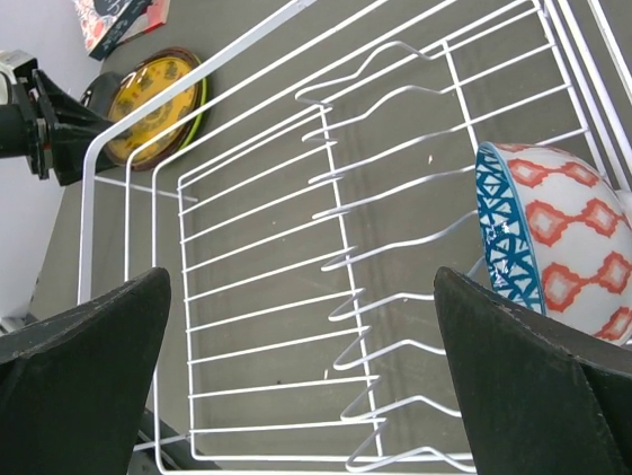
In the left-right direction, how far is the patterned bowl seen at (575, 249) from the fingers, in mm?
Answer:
My estimate is 99 mm to the right.
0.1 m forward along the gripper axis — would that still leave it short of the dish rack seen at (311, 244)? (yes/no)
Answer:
yes
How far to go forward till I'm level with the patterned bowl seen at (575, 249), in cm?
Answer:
1.2 cm in the pointing direction.
